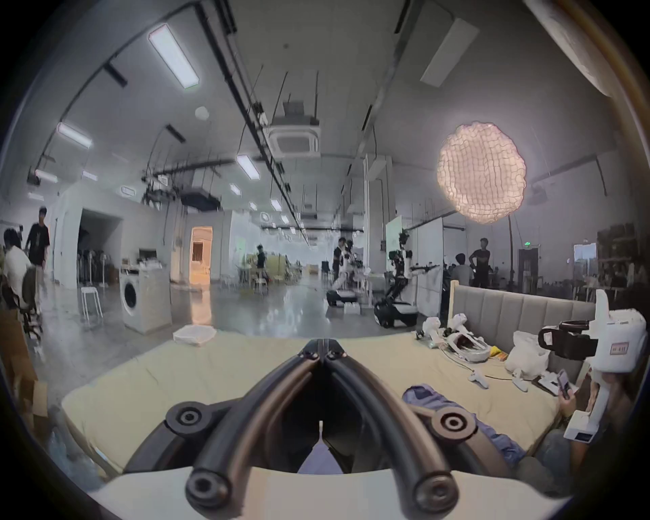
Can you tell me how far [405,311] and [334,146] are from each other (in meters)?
5.78

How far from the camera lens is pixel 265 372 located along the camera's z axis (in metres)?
0.74

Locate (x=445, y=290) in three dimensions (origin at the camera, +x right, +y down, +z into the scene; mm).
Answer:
(1994, 501, 2777)

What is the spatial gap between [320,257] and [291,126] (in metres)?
5.42

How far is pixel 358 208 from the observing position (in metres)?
7.56

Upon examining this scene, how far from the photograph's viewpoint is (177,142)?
4.47m

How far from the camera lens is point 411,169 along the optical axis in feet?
22.55

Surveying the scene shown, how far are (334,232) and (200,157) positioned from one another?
20.348 ft

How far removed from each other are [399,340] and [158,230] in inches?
329.27

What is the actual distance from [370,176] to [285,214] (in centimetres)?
406.8

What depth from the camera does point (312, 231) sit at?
782.0cm

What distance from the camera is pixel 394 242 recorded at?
4263mm

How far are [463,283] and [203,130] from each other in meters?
7.95

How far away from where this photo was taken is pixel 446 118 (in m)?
3.66

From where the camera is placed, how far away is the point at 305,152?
3.46 m

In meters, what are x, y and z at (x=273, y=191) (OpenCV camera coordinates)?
(-2.155, -2.864, 7.479)

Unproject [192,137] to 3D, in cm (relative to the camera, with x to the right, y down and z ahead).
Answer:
(-441.9, -406.7, 447.9)

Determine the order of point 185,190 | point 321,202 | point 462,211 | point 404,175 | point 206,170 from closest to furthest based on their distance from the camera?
point 462,211
point 185,190
point 206,170
point 404,175
point 321,202

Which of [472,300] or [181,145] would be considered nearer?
[472,300]

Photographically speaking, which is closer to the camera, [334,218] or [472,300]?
[472,300]

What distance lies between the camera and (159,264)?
1952mm

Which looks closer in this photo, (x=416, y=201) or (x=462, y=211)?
(x=462, y=211)

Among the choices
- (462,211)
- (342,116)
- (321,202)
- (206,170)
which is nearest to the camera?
(462,211)
